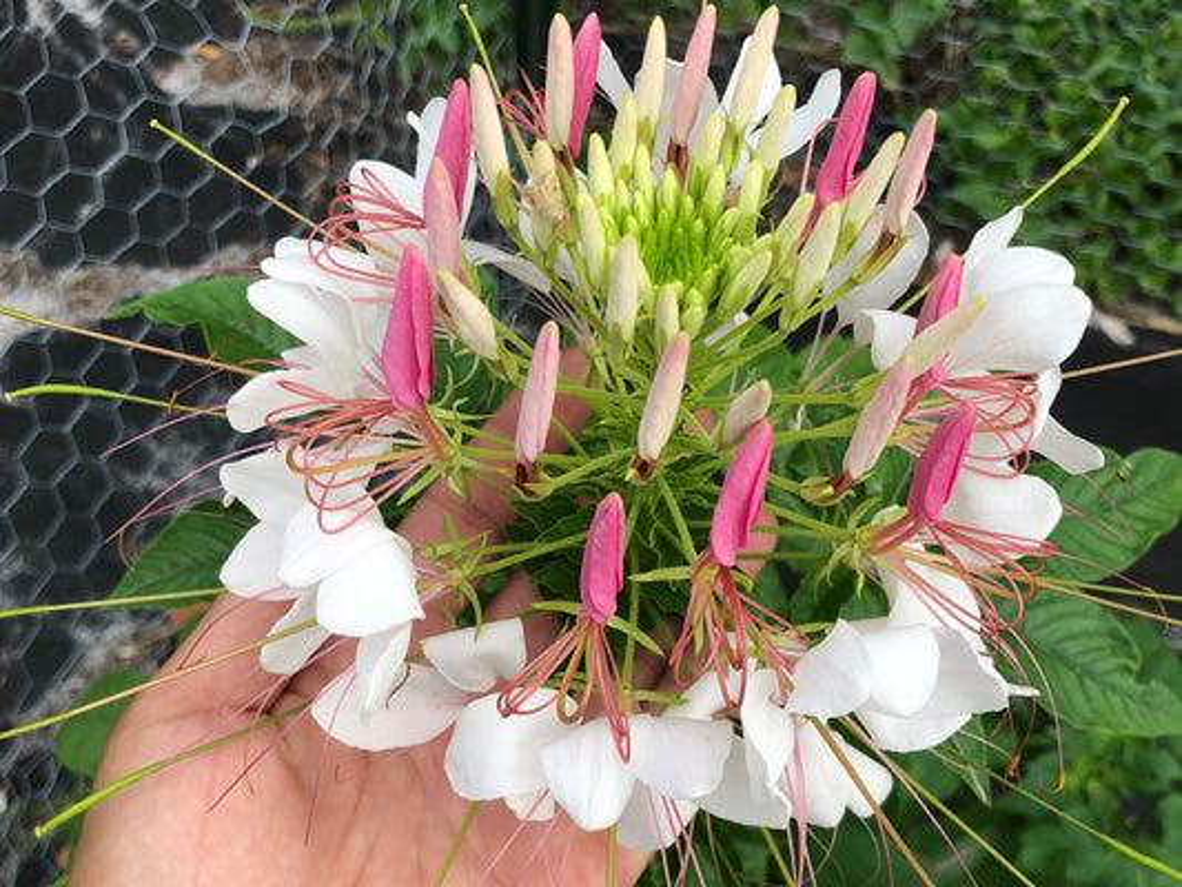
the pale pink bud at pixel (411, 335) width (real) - 1 cm
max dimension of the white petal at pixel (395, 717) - 3 cm
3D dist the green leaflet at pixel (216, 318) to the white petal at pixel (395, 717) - 12 cm
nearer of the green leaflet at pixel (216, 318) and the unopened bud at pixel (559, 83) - The unopened bud
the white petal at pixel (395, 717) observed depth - 34 cm
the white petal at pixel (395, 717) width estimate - 2 cm
